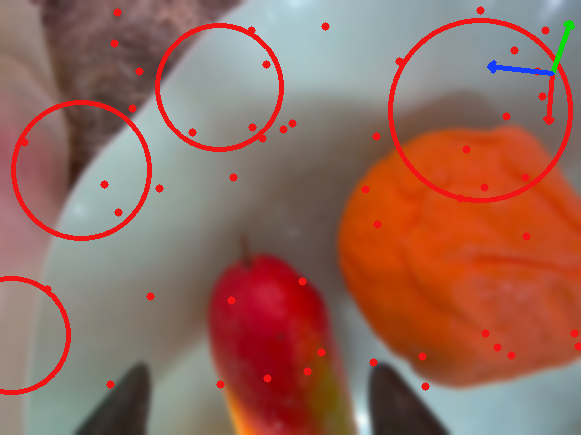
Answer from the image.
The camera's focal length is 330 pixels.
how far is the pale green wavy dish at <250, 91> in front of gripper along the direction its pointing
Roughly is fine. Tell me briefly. The pale green wavy dish at <250, 91>: 4 cm.
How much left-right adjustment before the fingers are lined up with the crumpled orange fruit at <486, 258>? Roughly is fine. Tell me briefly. That's 5 cm right.
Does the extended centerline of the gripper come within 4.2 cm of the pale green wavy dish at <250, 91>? nope
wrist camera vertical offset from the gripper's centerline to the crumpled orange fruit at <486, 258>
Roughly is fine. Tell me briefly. About 4 cm up.
